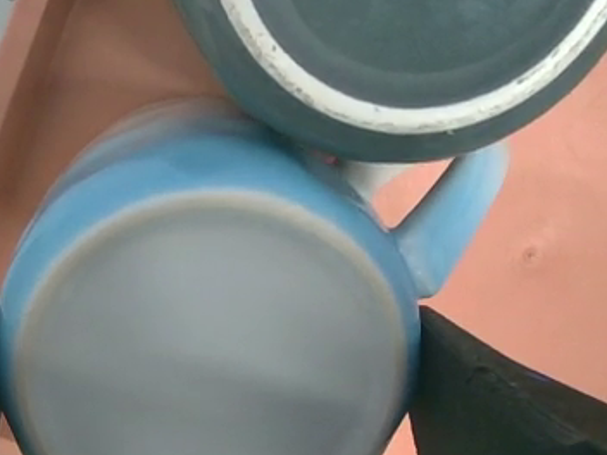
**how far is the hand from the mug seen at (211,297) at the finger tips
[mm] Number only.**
37

